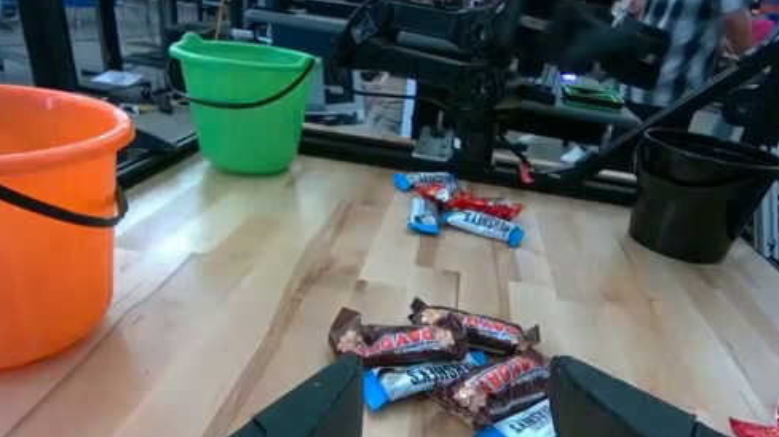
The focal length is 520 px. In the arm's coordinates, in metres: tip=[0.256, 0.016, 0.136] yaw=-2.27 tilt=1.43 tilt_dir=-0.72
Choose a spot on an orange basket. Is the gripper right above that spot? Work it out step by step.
Orange basket: pixel (11, 203)
Where the gripper would land: below the picture
Offset right in the picture ~ -0.186 m
Offset up in the picture ~ 0.131 m
Picture right, in the arm's axes = (cos(yaw), sin(yaw)) = (cos(-2.27), sin(-2.27)) = (-0.644, -0.765)
Picture up, in the arm's axes = (-sin(yaw), cos(yaw)) = (0.765, -0.644)
Move = offset right * picture right + offset up * picture up = -0.186 * (-0.644, -0.765) + 0.131 * (0.765, -0.644) = (0.220, 0.058) m
New position = tip + move = (0.256, 0.016) + (0.220, 0.058) = (0.476, 0.074) m
Distance to move = sqrt(0.220**2 + 0.058**2) = 0.228 m
Lined up (within 0.02 m)? 0.228 >= 0.02, so no
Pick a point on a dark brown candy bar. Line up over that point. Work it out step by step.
Dark brown candy bar: pixel (427, 343)
Where the gripper would land: below the picture
Offset right in the picture ~ 0.015 m
Offset up in the picture ~ 0.195 m
Picture right, in the arm's axes = (cos(yaw), sin(yaw)) = (cos(-2.27), sin(-2.27)) = (-0.644, -0.765)
Picture up, in the arm's axes = (-sin(yaw), cos(yaw)) = (0.765, -0.644)
Move = offset right * picture right + offset up * picture up = 0.015 * (-0.644, -0.765) + 0.195 * (0.765, -0.644) = (0.140, -0.137) m
New position = tip + move = (0.256, 0.016) + (0.140, -0.137) = (0.396, -0.121) m
Distance to move = sqrt(0.140**2 + (-0.137)**2) = 0.196 m
Lined up before moving (within 0.02 m)? 0.196 >= 0.02, so no
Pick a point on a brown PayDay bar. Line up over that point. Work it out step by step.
Brown PayDay bar: pixel (497, 391)
Where the gripper would land: below the picture
Offset right in the picture ~ 0.057 m
Offset up in the picture ~ 0.155 m
Picture right, in the arm's axes = (cos(yaw), sin(yaw)) = (cos(-2.27), sin(-2.27)) = (-0.644, -0.765)
Picture up, in the arm's axes = (-sin(yaw), cos(yaw)) = (0.765, -0.644)
Move = offset right * picture right + offset up * picture up = 0.057 * (-0.644, -0.765) + 0.155 * (0.765, -0.644) = (0.082, -0.143) m
New position = tip + move = (0.256, 0.016) + (0.082, -0.143) = (0.338, -0.127) m
Distance to move = sqrt(0.082**2 + (-0.143)**2) = 0.165 m
Lined up before moving (within 0.02 m)? 0.165 >= 0.02, so no
